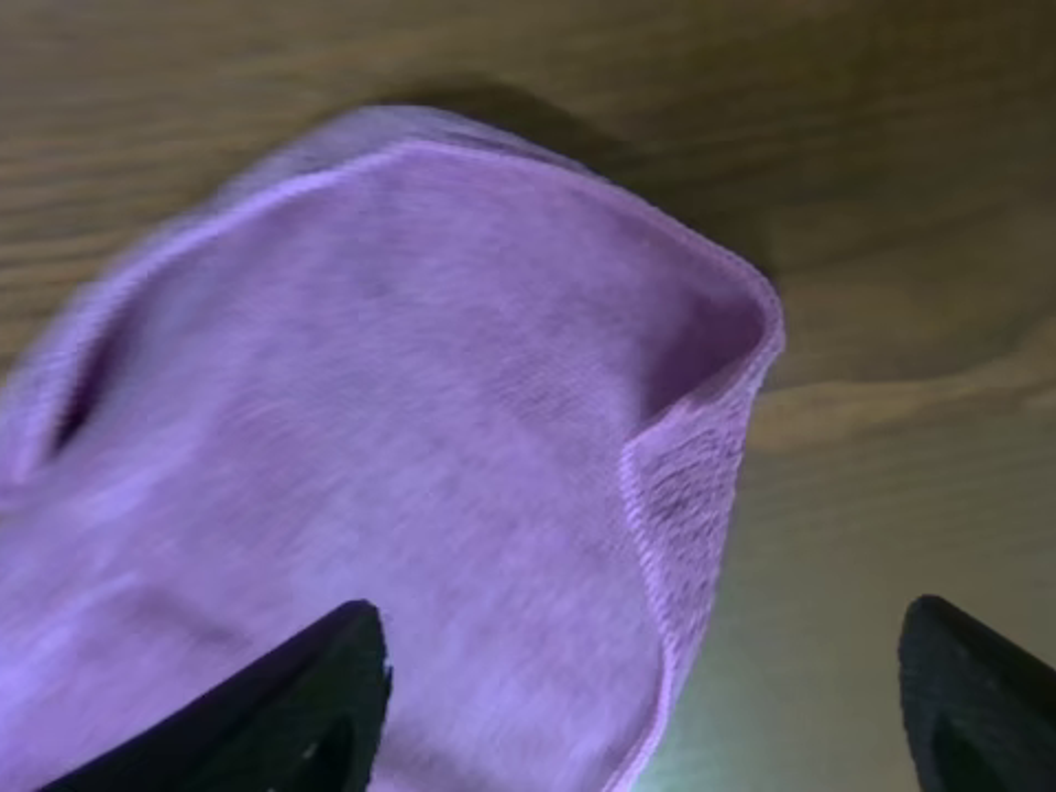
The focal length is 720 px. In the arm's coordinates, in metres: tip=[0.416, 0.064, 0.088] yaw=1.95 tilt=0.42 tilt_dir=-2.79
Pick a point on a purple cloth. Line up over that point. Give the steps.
Purple cloth: pixel (388, 394)
Going straight down, the gripper lands at: (630, 520)
Error right in the image ~ -0.064 m
Error up in the image ~ 0.033 m
Image right, in the arm's axes = (cos(yaw), sin(yaw)) = (cos(1.95), sin(1.95)) = (-0.370, 0.929)
Image up, in the arm's axes = (-sin(yaw), cos(yaw)) = (-0.929, -0.370)
Move = error right * image right + error up * image up = -0.064 * (-0.370, 0.929) + 0.033 * (-0.929, -0.370) = (-0.007, -0.072) m
New position = tip + move = (0.416, 0.064) + (-0.007, -0.072) = (0.409, -0.008) m
Distance to move = sqrt((-0.007)**2 + (-0.072)**2) = 0.072 m
Already lined up (within 0.02 m)? 0.072 >= 0.02, so no
